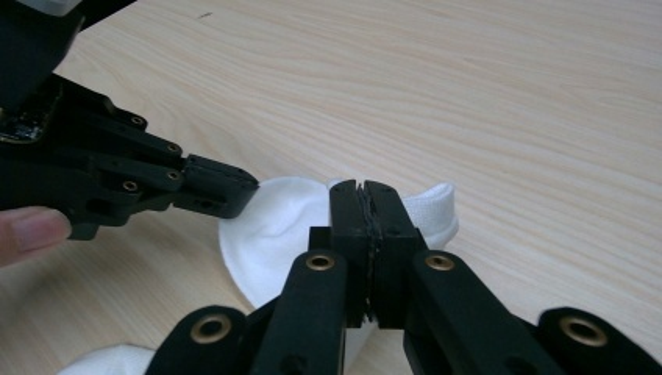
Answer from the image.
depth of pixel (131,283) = 19 cm
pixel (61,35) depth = 11 cm
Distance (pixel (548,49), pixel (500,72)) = 5 cm
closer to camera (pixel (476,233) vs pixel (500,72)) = Pixel (476,233)
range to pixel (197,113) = 27 cm
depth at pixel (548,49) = 27 cm
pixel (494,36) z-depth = 29 cm
